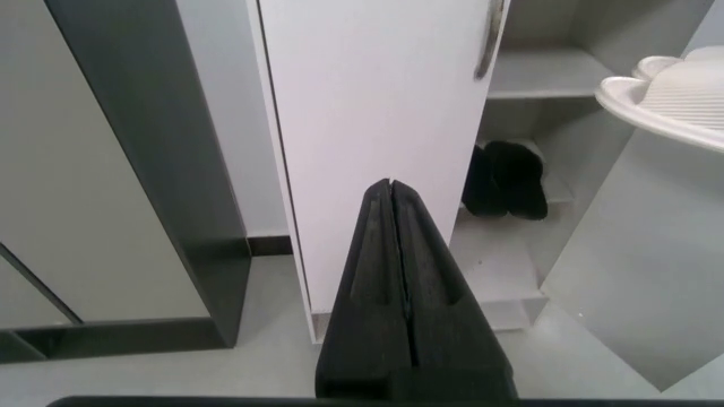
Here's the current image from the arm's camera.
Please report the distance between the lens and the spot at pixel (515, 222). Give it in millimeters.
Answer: 819
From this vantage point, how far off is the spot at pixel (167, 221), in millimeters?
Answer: 508
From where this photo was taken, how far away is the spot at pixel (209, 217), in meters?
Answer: 0.662
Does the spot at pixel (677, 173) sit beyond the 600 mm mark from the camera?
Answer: No.
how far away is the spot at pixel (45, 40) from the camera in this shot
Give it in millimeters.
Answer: 341
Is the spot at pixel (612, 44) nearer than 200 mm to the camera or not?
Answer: No.
